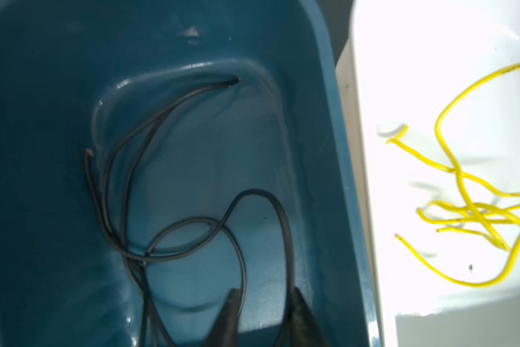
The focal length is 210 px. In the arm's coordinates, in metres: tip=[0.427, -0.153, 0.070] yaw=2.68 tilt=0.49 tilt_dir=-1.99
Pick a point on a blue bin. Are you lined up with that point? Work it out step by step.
Blue bin: at (75, 67)
Going straight down, the gripper lands at: (262, 260)
Gap right in the picture ≈ -0.110 m
Gap up in the picture ≈ 0.115 m
Picture right, in the arm's axes = (cos(yaw), sin(yaw)) = (cos(2.68), sin(2.68)) = (-0.895, 0.445)
Picture up, in the arm's axes = (-sin(yaw), cos(yaw)) = (-0.445, -0.895)
Move = gap right × picture right + gap up × picture up = -0.110 × (-0.895, 0.445) + 0.115 × (-0.445, -0.895) = (0.047, -0.152) m
New position = tip + move = (0.427, -0.153) + (0.047, -0.152) = (0.474, -0.305) m
Distance to move = √(0.047² + (-0.152)²) = 0.159 m
Lined up (within 0.02 m)? 0.159 ≥ 0.02, so no
